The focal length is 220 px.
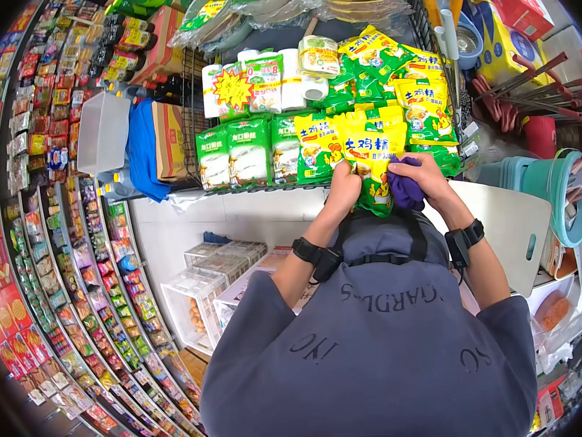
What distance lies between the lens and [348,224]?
0.538 m

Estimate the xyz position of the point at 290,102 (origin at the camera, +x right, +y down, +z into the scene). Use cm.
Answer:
(-0.3, -33.8, 59.0)

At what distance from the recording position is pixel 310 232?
1.362ft

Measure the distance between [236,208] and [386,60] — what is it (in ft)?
4.304

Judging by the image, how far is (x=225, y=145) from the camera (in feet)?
2.107

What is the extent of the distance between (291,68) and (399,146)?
1.307 feet

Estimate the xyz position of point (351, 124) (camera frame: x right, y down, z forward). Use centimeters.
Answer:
(11.6, -18.2, 39.4)

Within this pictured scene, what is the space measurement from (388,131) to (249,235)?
4.276 ft

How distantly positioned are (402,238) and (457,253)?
0.364 ft

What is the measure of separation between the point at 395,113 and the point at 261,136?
37.4 cm

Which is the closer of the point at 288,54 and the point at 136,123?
the point at 288,54

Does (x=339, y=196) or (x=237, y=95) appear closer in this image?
(x=339, y=196)

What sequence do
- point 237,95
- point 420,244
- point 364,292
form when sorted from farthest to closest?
point 237,95 > point 420,244 > point 364,292

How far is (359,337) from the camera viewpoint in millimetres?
208

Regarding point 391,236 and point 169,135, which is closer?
point 391,236

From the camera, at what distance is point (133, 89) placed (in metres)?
0.659

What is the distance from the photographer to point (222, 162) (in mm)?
666

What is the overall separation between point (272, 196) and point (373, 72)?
1020mm

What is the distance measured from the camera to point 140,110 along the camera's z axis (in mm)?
619

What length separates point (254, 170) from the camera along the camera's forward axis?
63.5 cm

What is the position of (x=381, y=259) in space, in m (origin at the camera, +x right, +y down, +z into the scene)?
(0.160, 0.072, 0.369)

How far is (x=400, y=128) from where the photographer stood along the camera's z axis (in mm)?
371

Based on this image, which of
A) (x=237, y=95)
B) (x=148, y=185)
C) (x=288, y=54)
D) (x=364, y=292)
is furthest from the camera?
(x=148, y=185)
